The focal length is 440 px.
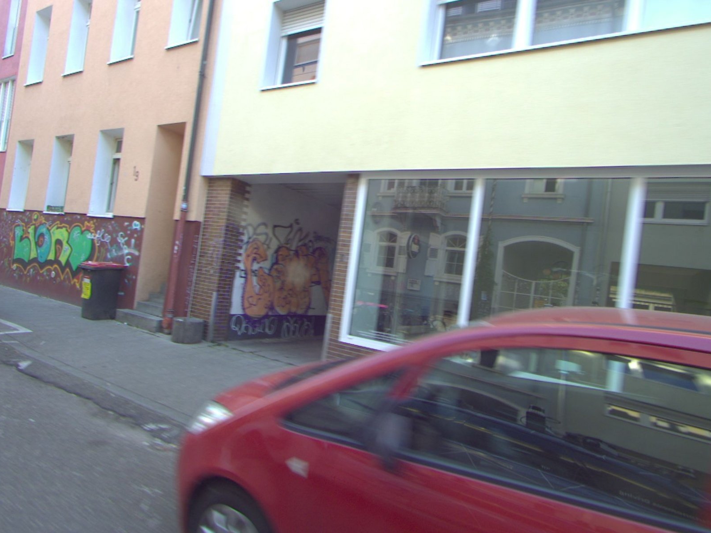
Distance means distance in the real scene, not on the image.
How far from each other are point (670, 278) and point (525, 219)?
302cm

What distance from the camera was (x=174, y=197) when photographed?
9050 mm

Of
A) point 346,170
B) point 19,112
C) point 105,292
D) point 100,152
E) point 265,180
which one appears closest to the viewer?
point 346,170

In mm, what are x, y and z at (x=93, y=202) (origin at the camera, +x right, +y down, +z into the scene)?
(-5791, -1367, 9641)

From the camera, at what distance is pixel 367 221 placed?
6415 mm

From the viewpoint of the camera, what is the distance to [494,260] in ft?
35.3

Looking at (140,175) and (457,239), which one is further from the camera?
(457,239)

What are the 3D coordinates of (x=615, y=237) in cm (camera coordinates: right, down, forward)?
(558, -59, 952)

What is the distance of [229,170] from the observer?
740cm

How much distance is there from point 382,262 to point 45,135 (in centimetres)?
963

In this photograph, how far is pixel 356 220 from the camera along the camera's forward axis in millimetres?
6246

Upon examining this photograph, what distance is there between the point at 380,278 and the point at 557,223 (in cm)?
476

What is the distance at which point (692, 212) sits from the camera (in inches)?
277

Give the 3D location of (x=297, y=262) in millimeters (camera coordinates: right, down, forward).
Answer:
(-1261, -74, 9407)

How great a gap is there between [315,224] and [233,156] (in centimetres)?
284

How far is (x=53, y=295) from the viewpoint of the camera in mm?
10041

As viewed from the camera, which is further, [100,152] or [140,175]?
[100,152]

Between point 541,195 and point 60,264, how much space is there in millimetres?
10170

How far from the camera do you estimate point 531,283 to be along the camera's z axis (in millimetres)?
10266

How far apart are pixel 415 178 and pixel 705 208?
15.1 ft

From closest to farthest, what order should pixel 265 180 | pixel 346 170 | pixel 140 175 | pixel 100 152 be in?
pixel 346 170, pixel 265 180, pixel 140 175, pixel 100 152

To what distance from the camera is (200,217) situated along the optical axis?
786 cm
